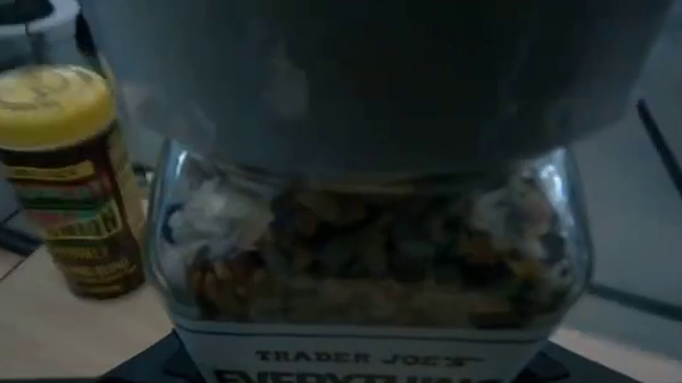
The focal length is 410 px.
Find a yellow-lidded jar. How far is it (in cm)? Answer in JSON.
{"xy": [40, 109], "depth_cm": 13.8}
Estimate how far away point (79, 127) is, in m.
0.143
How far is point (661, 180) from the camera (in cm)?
178.9
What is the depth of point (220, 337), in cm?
5.9
